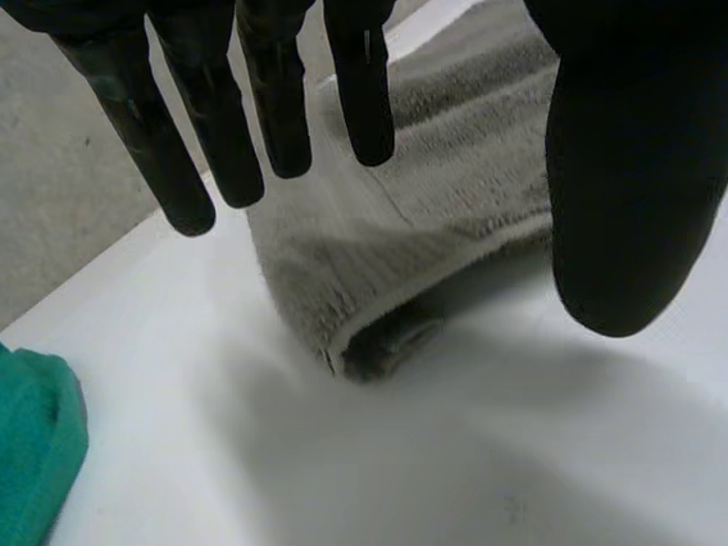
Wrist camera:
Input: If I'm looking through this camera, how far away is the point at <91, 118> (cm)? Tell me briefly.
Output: 54.2cm, roughly.
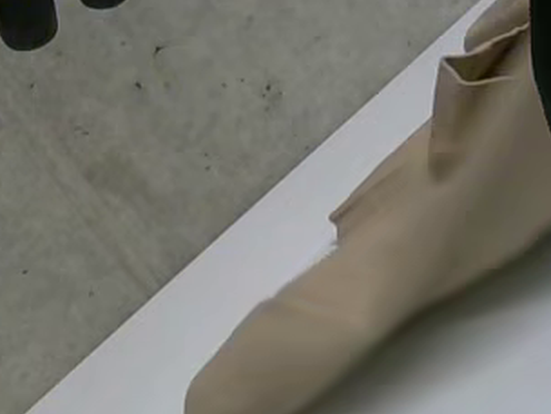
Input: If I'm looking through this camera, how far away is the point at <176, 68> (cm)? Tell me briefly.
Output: 64.9cm, roughly.
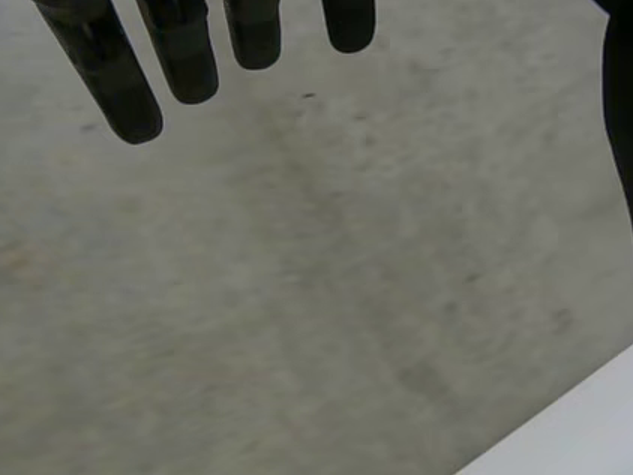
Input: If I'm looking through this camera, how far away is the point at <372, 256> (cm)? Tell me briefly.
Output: 62.1cm, roughly.
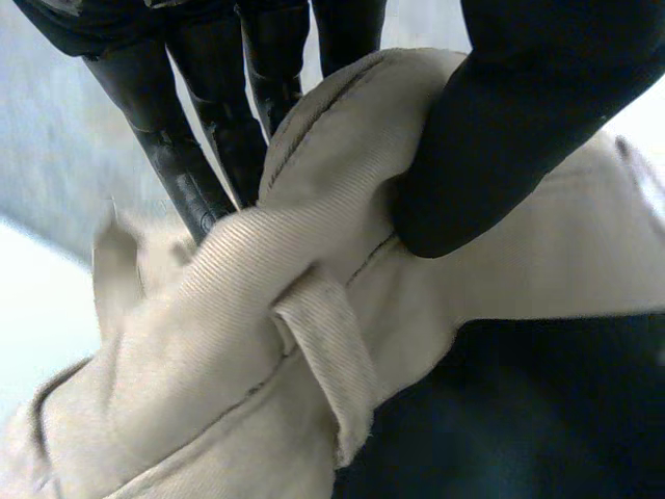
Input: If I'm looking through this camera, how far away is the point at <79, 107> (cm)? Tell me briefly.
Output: 49.9cm, roughly.
